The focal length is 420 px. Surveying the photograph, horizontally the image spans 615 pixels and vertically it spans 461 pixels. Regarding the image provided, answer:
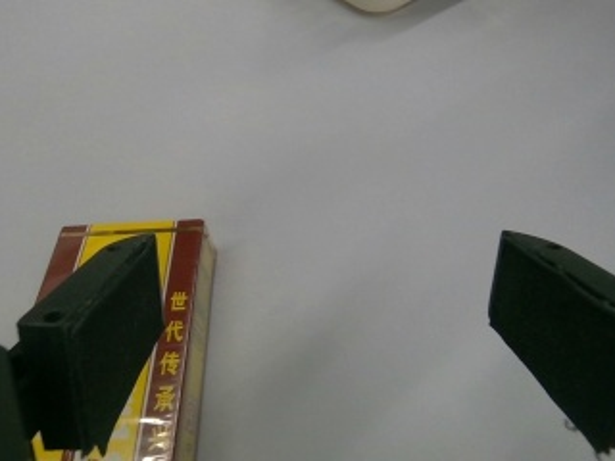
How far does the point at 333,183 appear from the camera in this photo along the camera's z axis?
201mm

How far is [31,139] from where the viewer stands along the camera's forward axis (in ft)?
0.745

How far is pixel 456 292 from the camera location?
0.549 feet

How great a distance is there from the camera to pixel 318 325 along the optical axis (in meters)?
0.162

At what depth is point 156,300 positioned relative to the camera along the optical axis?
9.3 centimetres

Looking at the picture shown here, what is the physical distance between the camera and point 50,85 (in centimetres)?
25.4

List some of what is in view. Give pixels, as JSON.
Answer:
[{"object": "red-and-yellow box", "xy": [164, 337]}]

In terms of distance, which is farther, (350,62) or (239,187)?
(350,62)

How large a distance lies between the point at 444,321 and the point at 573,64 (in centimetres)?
18.1

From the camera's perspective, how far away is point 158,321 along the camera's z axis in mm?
94

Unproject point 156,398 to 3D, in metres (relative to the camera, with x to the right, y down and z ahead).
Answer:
(-0.047, 0.052, 0.126)

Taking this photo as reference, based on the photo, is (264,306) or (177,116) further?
(177,116)

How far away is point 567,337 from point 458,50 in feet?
0.727

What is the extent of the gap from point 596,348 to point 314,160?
0.511 ft

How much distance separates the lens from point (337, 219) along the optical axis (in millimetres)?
189

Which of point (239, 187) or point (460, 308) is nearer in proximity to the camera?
point (460, 308)

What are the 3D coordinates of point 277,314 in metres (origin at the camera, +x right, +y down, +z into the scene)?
(-0.012, 0.033, 0.165)

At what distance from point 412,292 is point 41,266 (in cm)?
16.2
